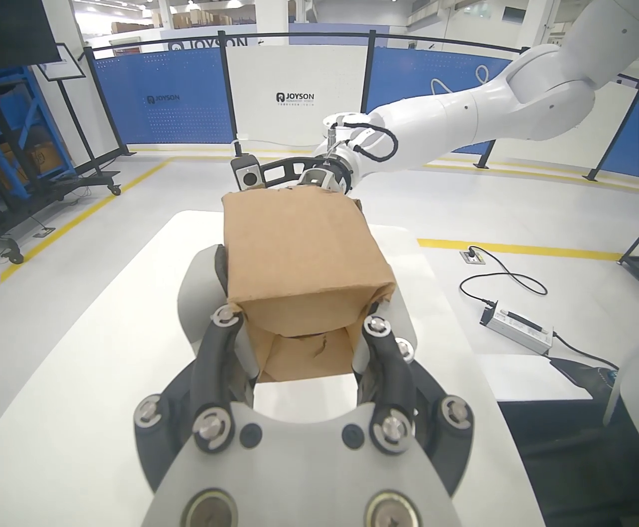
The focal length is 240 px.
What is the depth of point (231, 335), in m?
0.082
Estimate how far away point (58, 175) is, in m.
2.127
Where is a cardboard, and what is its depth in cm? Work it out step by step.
Position in the image: (309, 269)
Opposite edges: (228, 287), (393, 276)
Span in pixels = √((393 − 228)² + (287 − 276)²) = 165 px
Physical span ≈ 6.7 cm
Distance = focal length × physical span / span in pixels = 240 × 6.7 / 165 = 9.7 cm
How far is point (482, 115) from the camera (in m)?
0.296
